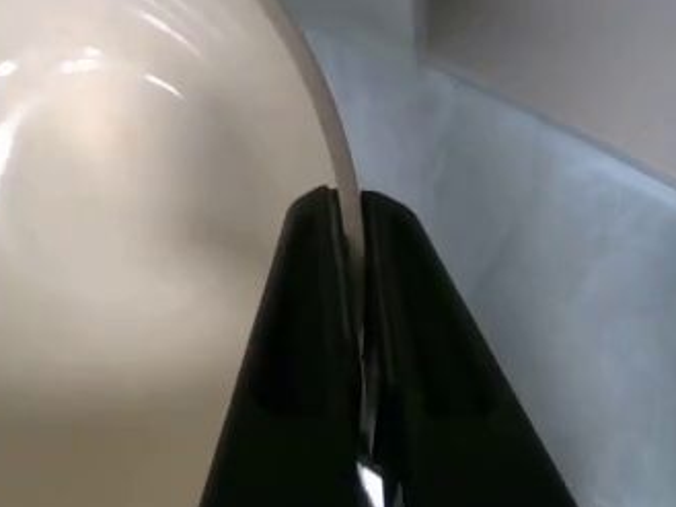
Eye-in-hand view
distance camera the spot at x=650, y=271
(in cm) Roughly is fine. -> Roughly 60 centimetres.
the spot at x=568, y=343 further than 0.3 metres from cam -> yep
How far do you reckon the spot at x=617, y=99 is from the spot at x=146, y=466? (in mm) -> Close to 437 millimetres.
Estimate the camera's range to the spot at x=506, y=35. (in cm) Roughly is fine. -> Maybe 51 centimetres.
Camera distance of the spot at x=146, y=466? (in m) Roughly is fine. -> I'd say 0.17 metres.
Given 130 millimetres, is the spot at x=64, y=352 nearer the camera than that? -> nope
